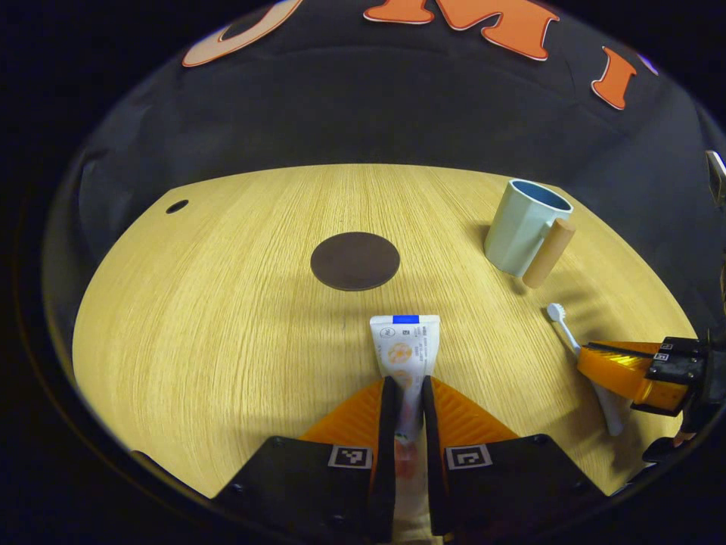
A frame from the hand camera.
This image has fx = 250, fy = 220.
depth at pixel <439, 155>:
16 in
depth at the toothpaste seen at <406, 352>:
5 in
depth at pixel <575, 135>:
12 in
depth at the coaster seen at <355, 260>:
10 in
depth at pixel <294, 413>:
6 in
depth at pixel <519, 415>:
5 in
